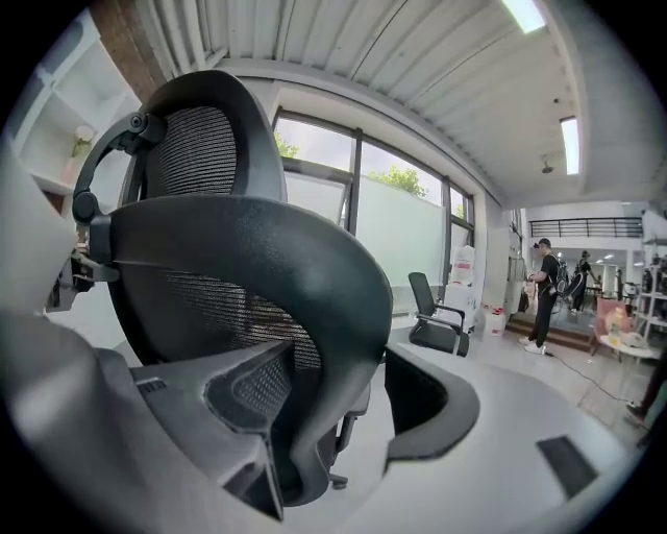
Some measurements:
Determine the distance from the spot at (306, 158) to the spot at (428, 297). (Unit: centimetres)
~187.3 centimetres
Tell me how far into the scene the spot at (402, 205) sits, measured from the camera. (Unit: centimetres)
About 188.2 centimetres from the camera.
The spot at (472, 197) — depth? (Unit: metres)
2.491 metres or so.
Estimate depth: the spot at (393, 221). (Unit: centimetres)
It's about 183.5 centimetres away.
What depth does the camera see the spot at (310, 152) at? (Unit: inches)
Roughly 56.3 inches.
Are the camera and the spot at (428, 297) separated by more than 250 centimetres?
no
